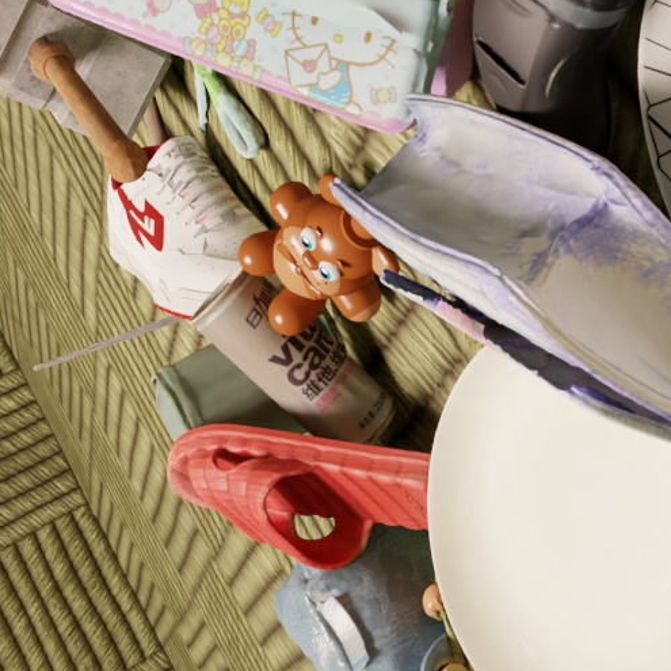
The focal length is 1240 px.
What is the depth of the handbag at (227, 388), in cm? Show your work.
Opposite edges: (170, 435), (307, 428)
Real span across the line of sight ≈ 9.6 cm
Apparent span = √((307 - 170)² + (435 - 428)²) = 137 px
Depth = focal length × real span / apparent span = 1240 × 9.6 / 137 = 86.9 cm
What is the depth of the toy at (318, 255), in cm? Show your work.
Opposite edges: (273, 191), (371, 319)
Real span across the line of sight ≈ 9.2 cm
Apparent span = √((371 - 273)² + (319 - 191)²) = 161 px
Depth = focal length × real span / apparent span = 1240 × 9.2 / 161 = 70.9 cm
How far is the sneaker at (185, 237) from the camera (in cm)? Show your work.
Opposite edges: (112, 178), (208, 299)
Real span across the line of sight ≈ 11.2 cm
Apparent span = √((208 - 112)² + (299 - 178)²) = 154 px
Depth = focal length × real span / apparent span = 1240 × 11.2 / 154 = 90.2 cm
